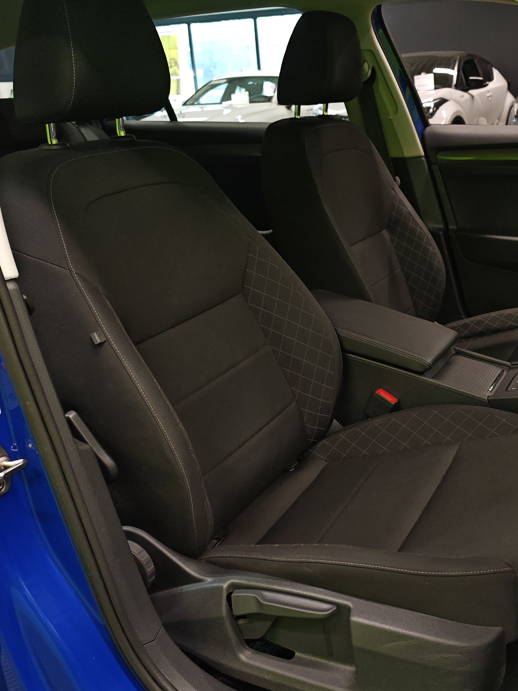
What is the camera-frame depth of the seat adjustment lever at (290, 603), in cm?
92.2
